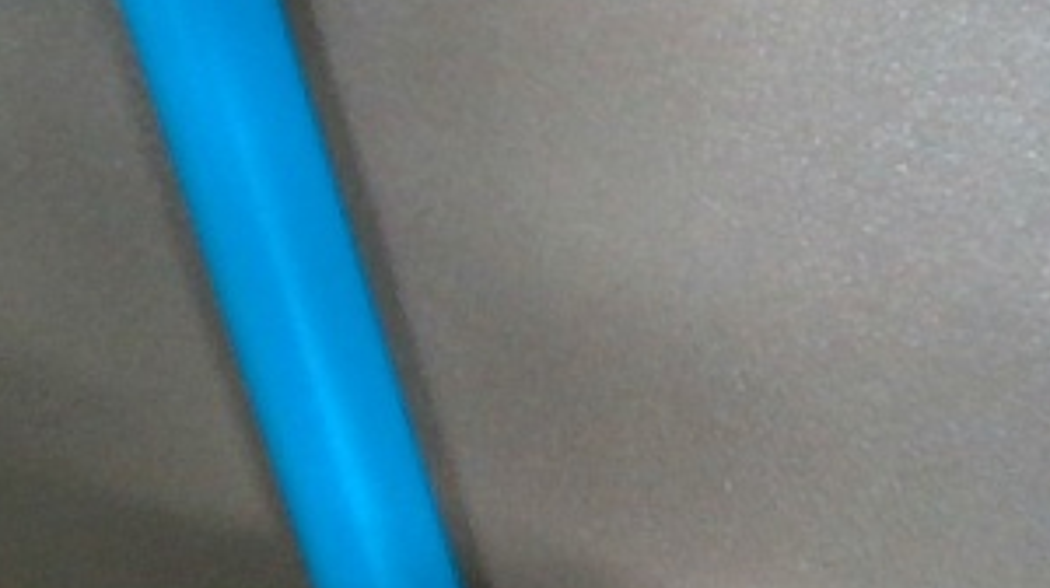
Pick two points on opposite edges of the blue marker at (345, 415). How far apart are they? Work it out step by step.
Actual size ≈ 1.4 cm
Endpoints: (267, 440), (400, 398)
Size in pixels = √((400 − 267)² + (440 − 398)²) = 139 px
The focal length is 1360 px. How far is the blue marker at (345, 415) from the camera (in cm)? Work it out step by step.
Distance from the camera = focal length × actual size / size in pixels = 1360 × 1.4 / 139 = 13.7 cm
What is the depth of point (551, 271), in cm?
14.9
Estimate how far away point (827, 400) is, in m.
0.151
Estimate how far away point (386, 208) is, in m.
0.149
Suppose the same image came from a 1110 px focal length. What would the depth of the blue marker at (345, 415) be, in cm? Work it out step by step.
Distance from the camera = focal length × actual size / size in pixels = 1110 × 1.4 / 139 = 11.2 cm
